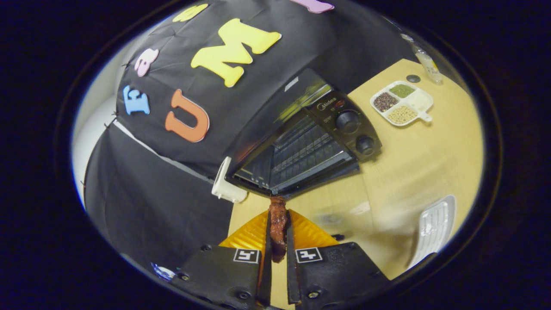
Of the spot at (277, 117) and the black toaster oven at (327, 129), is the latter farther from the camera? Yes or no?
no

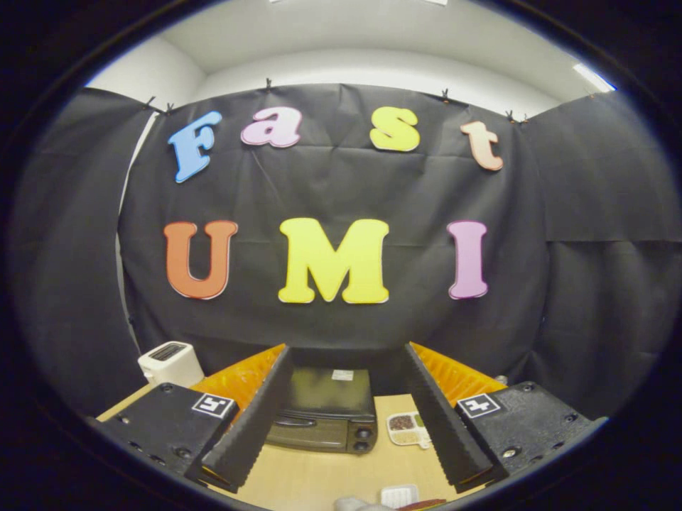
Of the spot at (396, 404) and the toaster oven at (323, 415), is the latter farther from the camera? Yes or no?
no

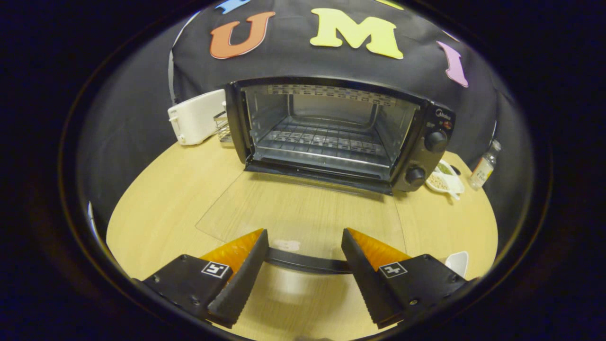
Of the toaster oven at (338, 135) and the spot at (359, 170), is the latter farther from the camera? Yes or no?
no

